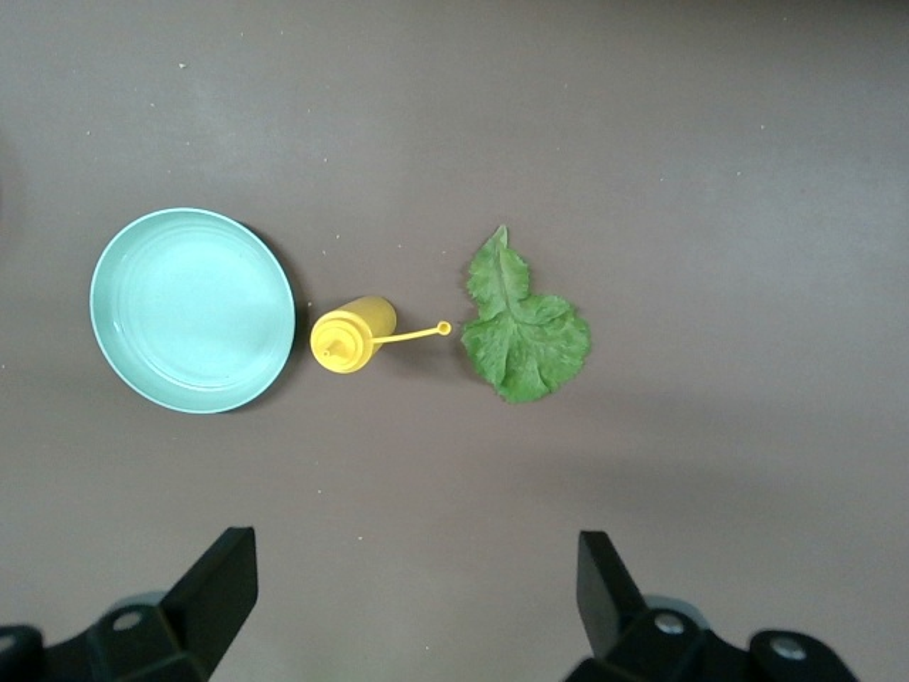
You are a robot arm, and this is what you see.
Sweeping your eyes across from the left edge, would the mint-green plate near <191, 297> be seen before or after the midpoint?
before

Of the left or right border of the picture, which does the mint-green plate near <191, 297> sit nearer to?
left

